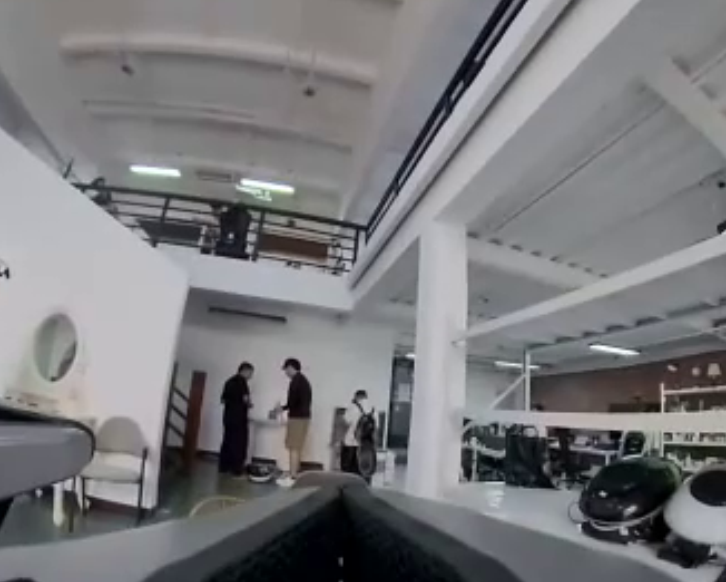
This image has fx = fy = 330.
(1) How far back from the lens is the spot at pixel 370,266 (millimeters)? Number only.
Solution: 3536
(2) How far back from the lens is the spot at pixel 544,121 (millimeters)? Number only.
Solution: 1263
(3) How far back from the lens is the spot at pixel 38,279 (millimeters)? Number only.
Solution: 2060
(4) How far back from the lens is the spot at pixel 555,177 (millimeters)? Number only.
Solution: 1936
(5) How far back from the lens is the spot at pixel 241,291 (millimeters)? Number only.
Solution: 3914
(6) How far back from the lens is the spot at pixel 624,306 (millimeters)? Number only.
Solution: 1050
